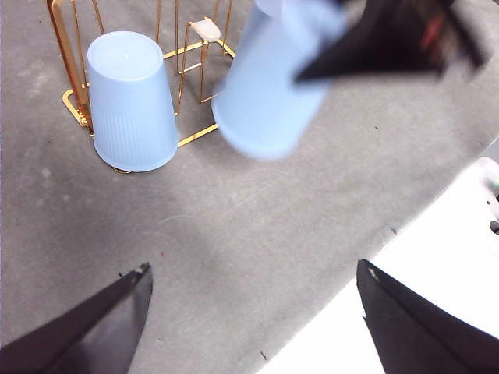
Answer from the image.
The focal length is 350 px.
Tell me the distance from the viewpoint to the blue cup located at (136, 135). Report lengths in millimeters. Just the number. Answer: 309
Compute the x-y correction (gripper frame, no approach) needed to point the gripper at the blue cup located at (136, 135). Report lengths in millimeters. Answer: 105 left; 5 up
